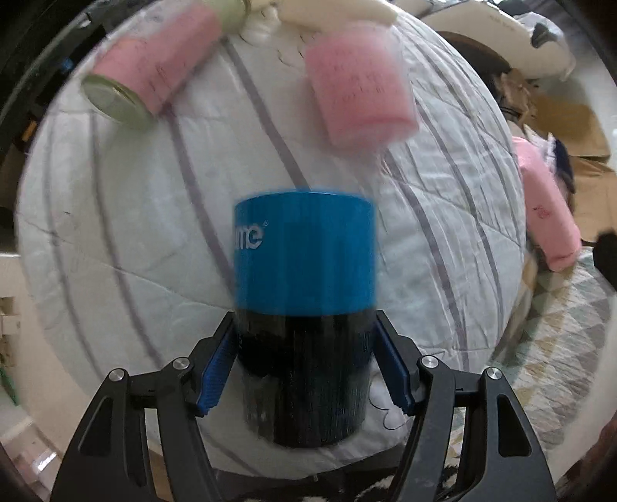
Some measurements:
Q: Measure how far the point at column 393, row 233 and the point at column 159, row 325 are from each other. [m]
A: 0.159 metres
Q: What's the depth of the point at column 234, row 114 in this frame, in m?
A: 0.135 metres
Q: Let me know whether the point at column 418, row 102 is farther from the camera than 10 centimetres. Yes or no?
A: yes
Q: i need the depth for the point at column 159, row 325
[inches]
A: 4.8 inches
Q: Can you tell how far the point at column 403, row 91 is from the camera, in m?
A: 0.099 metres
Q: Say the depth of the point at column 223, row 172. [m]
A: 0.132 metres
